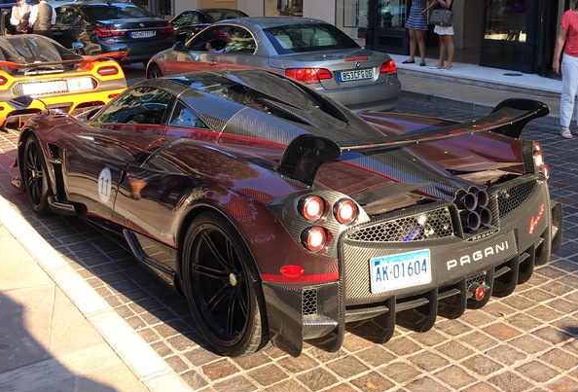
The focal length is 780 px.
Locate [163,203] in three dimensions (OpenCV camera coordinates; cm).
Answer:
(-72, 4, 452)

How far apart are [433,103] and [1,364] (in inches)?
381

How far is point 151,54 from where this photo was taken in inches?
650

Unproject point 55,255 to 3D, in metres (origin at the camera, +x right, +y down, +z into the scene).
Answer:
(-1.70, 0.43, 5.71)

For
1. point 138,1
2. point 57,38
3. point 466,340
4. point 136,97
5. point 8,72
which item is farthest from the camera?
point 138,1

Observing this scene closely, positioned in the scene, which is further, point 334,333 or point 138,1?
point 138,1

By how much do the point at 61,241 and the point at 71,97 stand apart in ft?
13.2

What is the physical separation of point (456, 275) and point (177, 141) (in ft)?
6.31

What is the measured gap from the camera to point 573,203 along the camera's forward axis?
6.94 m

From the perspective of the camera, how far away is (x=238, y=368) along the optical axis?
4114mm

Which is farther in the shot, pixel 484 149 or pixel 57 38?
pixel 57 38

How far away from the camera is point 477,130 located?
443 centimetres

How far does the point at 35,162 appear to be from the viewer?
6.63 meters

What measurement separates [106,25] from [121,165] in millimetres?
11874

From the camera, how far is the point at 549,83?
524 inches

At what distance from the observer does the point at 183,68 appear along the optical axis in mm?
12031

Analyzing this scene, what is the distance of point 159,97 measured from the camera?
5.43 m

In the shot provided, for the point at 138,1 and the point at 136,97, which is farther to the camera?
the point at 138,1

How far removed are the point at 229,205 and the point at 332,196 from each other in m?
0.56

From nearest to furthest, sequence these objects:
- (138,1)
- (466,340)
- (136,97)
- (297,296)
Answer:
1. (297,296)
2. (466,340)
3. (136,97)
4. (138,1)

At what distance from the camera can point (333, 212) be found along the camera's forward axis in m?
3.70

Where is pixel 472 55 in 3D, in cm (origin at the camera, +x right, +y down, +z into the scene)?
(414, -316, 1771)

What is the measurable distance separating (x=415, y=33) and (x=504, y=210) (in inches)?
469
